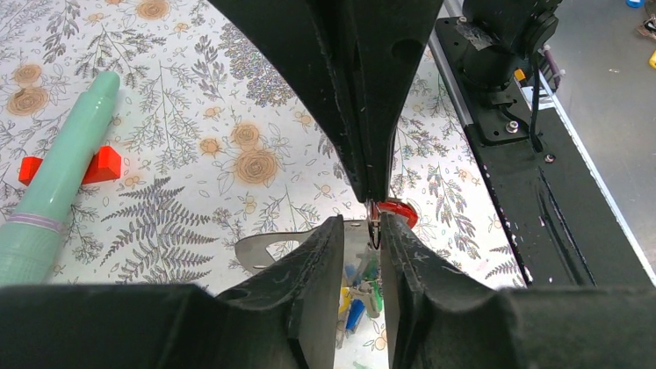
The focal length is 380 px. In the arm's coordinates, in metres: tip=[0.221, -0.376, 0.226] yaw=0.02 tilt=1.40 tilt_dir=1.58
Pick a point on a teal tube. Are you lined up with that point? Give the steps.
Teal tube: at (25, 242)
Going straight down, the gripper lands at: (359, 222)
Error right in the picture ≈ -0.263 m
Error up in the picture ≈ 0.047 m (measured in the arm's xy plane; from this camera angle, the point appears below the landing spot)
Picture right, in the arm's axes = (cos(yaw), sin(yaw)) = (cos(0.02), sin(0.02)) = (1.000, 0.020)
Picture up, in the arm's axes = (-sin(yaw), cos(yaw)) = (-0.020, 1.000)
Move = error right × picture right + error up × picture up = -0.263 × (1.000, 0.020) + 0.047 × (-0.020, 1.000) = (-0.264, 0.042) m
Goal = tip + move = (0.221, -0.376) + (-0.264, 0.042) = (-0.043, -0.334) m
Distance to move = √((-0.264)² + 0.042²) = 0.267 m
Lined up (within 0.02 m)? 0.267 ≥ 0.02, so no
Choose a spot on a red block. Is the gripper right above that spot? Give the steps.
Red block: at (104, 170)
Going straight down, the gripper lands at: (359, 222)
Error right in the picture ≈ -0.240 m
Error up in the picture ≈ 0.126 m
Picture right, in the arm's axes = (cos(yaw), sin(yaw)) = (cos(0.02), sin(0.02)) = (1.000, 0.020)
Picture up, in the arm's axes = (-sin(yaw), cos(yaw)) = (-0.020, 1.000)
Move = error right × picture right + error up × picture up = -0.240 × (1.000, 0.020) + 0.126 × (-0.020, 1.000) = (-0.243, 0.121) m
Goal = tip + move = (0.221, -0.376) + (-0.243, 0.121) = (-0.022, -0.255) m
Distance to move = √((-0.243)² + 0.121²) = 0.271 m
Lined up (within 0.02 m)? 0.271 ≥ 0.02, so no
